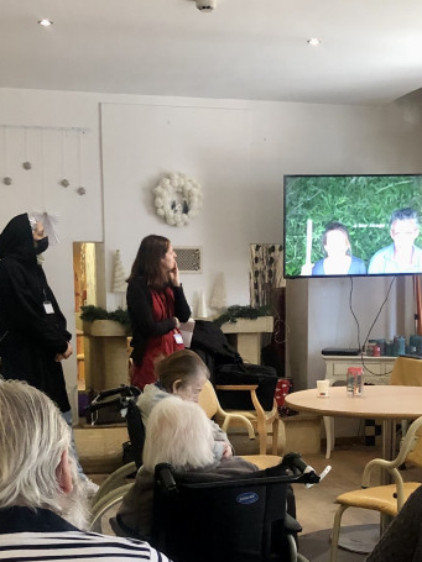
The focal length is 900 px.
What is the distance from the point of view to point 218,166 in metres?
7.54

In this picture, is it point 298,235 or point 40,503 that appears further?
point 298,235

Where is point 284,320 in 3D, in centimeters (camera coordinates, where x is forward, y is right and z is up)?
(759, 61, -34)

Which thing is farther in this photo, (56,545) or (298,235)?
(298,235)

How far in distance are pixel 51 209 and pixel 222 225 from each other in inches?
53.8

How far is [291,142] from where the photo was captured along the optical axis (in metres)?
7.71

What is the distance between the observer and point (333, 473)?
5777 mm

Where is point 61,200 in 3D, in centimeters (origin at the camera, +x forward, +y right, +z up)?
(716, -114, 59)

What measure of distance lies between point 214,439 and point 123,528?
332 millimetres

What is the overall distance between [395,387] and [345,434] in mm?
2049

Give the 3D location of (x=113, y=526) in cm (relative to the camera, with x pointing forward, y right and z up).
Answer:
(236, -26, -66)

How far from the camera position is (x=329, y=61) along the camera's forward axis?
624cm

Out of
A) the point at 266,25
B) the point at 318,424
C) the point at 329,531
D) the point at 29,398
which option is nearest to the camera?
the point at 29,398

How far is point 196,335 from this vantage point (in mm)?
5996

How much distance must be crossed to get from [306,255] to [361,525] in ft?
9.04

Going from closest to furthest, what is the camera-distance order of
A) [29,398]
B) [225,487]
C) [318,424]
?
[29,398]
[225,487]
[318,424]

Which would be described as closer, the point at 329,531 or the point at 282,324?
the point at 329,531

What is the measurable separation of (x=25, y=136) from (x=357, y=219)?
8.41ft

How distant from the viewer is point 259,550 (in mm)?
2070

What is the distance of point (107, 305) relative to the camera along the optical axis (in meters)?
7.21

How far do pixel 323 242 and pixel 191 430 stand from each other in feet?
15.8

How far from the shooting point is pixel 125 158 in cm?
732

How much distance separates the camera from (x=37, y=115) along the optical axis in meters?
7.14
